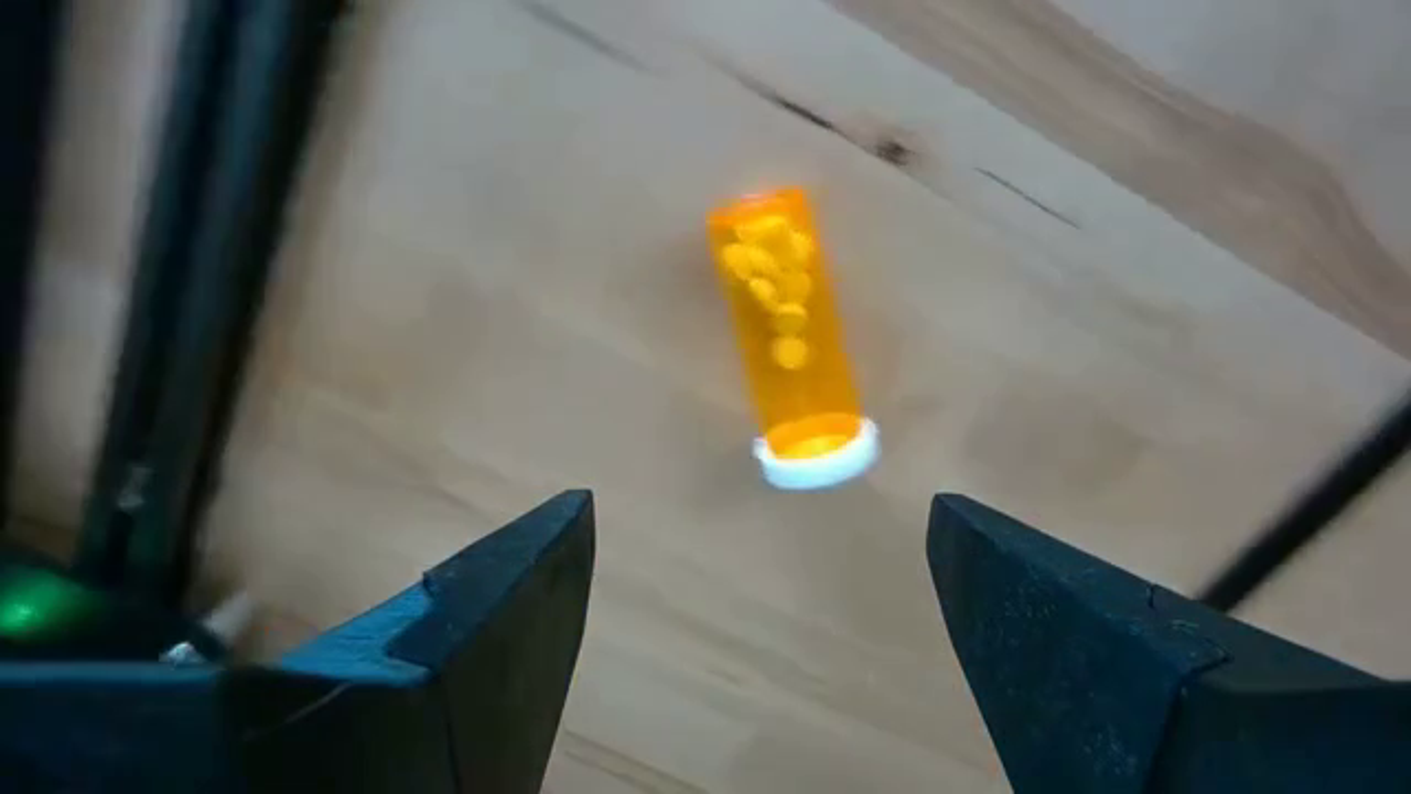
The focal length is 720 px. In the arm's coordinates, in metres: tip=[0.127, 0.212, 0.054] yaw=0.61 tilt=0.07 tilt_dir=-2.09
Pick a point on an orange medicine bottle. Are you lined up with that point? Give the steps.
Orange medicine bottle: at (783, 353)
Spot straight below the gripper: (771, 389)
Error right in the image ≈ 0.003 m
Error up in the image ≈ 0.008 m
Image right, in the arm's axes = (cos(yaw), sin(yaw)) = (cos(0.61), sin(0.61)) = (0.820, 0.573)
Image up, in the arm's axes = (-sin(yaw), cos(yaw)) = (-0.573, 0.820)
Move = error right × image right + error up × image up = 0.003 × (0.820, 0.573) + 0.008 × (-0.573, 0.820) = (-0.002, 0.008) m
Target = tip + move = (0.127, 0.212) + (-0.002, 0.008) = (0.125, 0.220) m
Length of the move = √((-0.002)² + 0.008²) = 0.008 m
Lined up (within 0.02 m)? 0.008 < 0.02, so yes
